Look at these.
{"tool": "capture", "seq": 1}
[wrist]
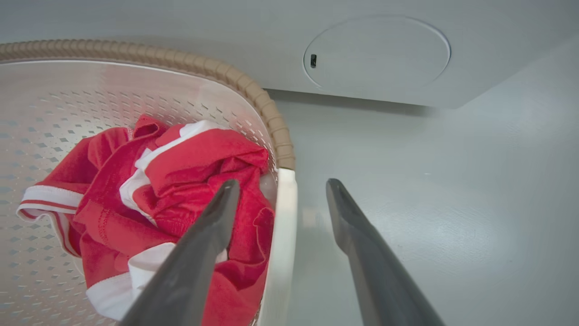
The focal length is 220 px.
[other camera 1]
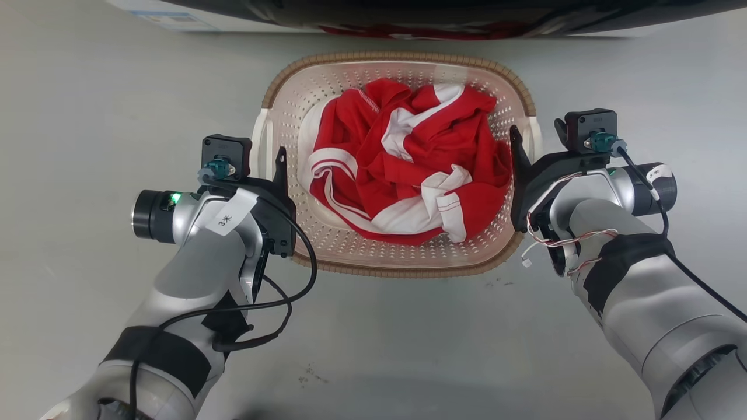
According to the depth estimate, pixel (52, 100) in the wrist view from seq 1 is 7.5 inches from the camera.
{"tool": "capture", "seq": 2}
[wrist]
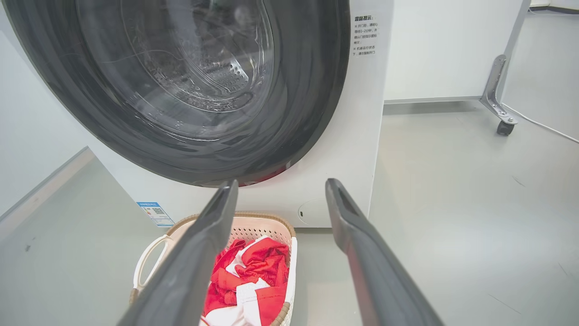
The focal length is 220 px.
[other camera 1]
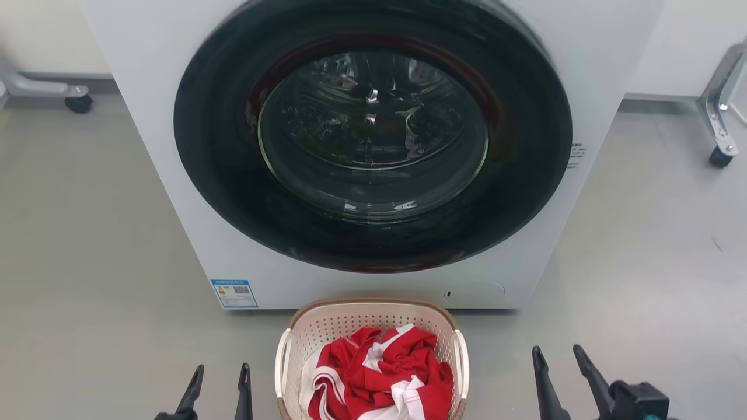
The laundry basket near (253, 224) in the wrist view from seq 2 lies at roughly 19.1 inches from the camera.
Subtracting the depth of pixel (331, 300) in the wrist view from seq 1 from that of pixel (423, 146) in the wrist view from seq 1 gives 1.7 inches.
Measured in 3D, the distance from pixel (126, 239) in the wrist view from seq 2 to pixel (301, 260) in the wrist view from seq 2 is 22.1 inches.
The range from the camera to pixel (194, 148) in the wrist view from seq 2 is 16.7 inches.
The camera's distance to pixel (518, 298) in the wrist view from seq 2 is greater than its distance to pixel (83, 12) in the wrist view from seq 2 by 4.3 inches.
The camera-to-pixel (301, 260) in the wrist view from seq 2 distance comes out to 22.1 inches.
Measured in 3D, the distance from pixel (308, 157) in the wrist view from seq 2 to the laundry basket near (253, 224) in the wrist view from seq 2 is 7.4 inches.
